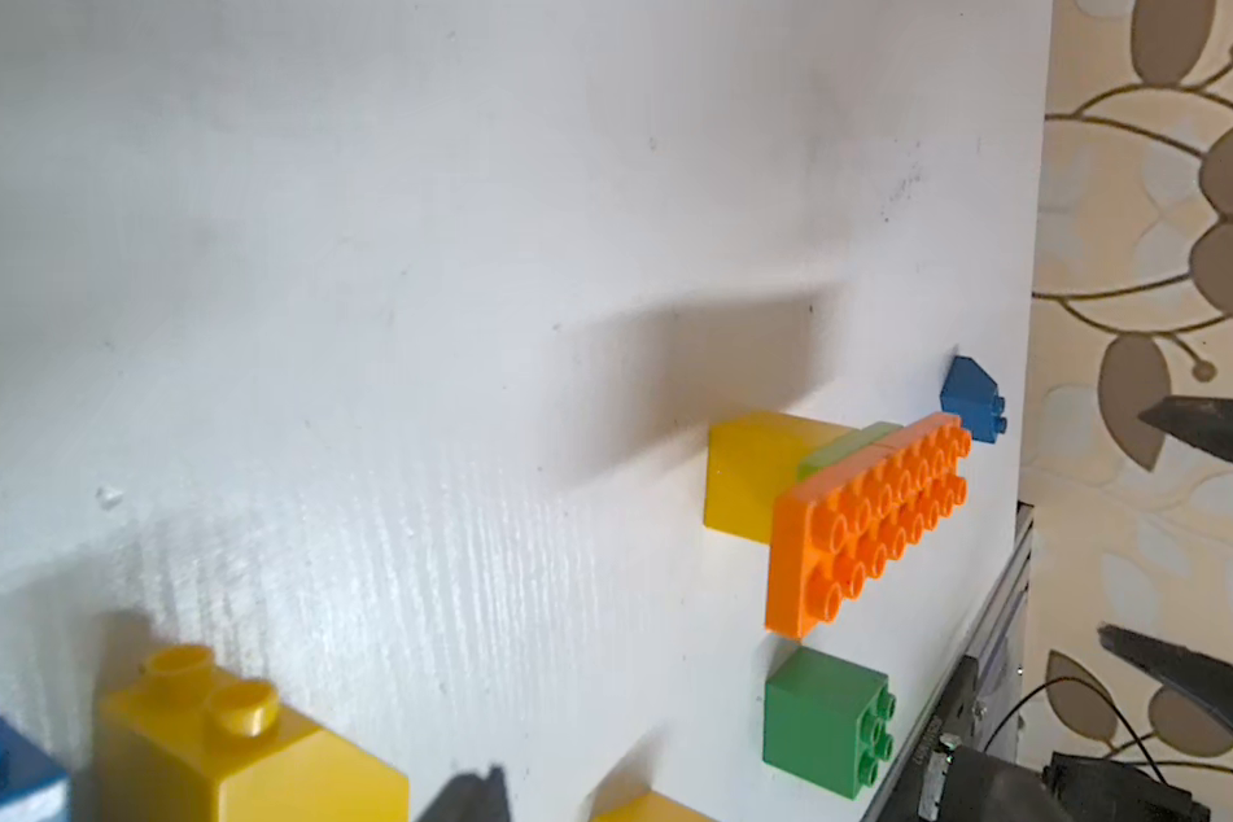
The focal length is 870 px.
If you traced a finger across the picture starting from its right side, would it hit the green brick at (x=823, y=729) after the yellow brick at (x=253, y=814)?
no
If the camera had to face the long orange lego plate at (x=858, y=512) squarely, which way would it rotate, right or left?
right
Starting at the green brick at (x=823, y=729) in the picture, which direction, right or left, leads horizontally to the yellow brick at (x=253, y=814)?
left
Would a depth camera at this viewpoint give the yellow brick at (x=253, y=814) a greater depth reading than the green brick at (x=823, y=729)?
no
Which half of the picture (left or right) would you mask so that the long orange lego plate at (x=858, y=512) disappears?
right
